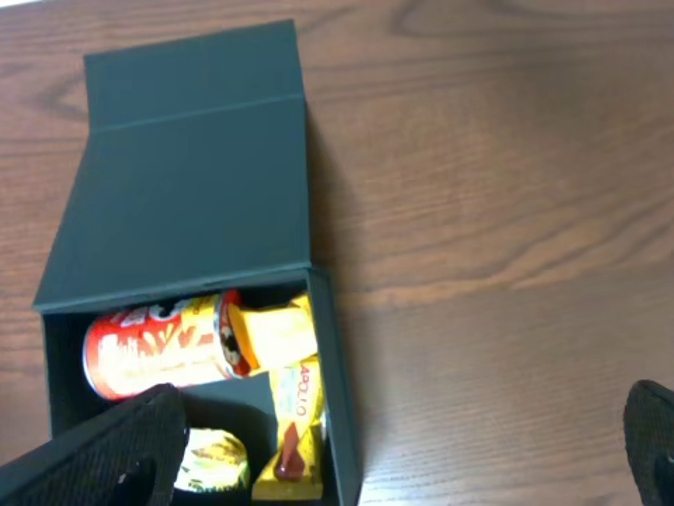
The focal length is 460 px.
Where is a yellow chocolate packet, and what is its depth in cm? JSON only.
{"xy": [287, 482], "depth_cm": 35.2}
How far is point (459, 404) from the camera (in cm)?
38.5
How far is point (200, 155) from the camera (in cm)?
38.7
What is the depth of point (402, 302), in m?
0.396
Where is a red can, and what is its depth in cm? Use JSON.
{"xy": [163, 343], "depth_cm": 32.4}
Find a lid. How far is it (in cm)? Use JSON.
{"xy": [184, 218], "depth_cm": 34.9}
